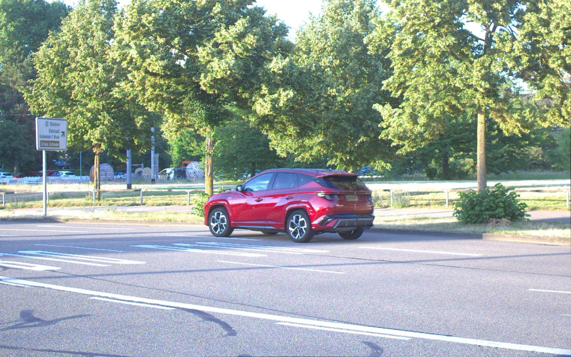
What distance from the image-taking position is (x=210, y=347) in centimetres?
880

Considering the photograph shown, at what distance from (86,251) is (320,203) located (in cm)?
539

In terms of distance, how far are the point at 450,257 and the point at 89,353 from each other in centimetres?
1125

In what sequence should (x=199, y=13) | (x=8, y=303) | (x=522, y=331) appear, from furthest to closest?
(x=199, y=13) → (x=8, y=303) → (x=522, y=331)

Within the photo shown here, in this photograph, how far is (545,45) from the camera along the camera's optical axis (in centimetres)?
2701

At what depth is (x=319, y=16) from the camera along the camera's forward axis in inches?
1582

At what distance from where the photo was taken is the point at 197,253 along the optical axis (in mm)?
19218

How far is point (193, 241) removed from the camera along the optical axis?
902 inches

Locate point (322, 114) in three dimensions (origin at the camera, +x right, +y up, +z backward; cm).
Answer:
(128, 198, -3386)

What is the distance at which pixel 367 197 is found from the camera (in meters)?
21.9

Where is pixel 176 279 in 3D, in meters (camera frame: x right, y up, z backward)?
(-1.52, -1.47, -14.46)

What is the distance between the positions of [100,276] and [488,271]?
608 cm

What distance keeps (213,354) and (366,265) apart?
28.8 ft

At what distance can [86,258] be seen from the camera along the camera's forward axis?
17974 mm

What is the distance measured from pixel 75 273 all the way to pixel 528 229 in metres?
13.3

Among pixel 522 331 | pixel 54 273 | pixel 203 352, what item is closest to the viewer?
pixel 203 352

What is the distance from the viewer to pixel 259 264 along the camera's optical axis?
17.1 metres

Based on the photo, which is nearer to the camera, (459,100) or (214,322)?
(214,322)

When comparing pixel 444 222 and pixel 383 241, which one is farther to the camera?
pixel 444 222

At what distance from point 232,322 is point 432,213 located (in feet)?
77.9

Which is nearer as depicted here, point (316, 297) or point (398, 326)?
point (398, 326)

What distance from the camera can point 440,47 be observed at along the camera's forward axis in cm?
2669

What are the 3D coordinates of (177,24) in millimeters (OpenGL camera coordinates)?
(-3318, 4678, -31846)
